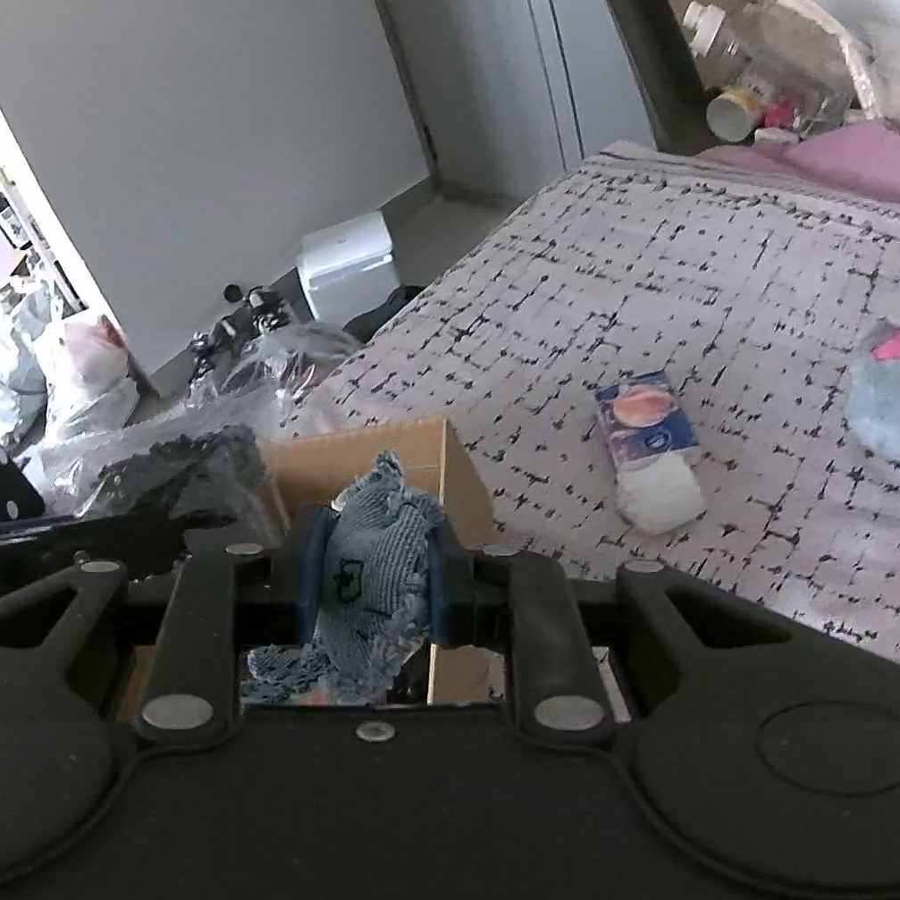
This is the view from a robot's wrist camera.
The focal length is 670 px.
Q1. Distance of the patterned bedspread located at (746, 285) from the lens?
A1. 46.2 centimetres.

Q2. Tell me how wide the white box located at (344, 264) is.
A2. 19.5 centimetres.

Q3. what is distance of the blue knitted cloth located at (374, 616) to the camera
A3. 11.8 centimetres.

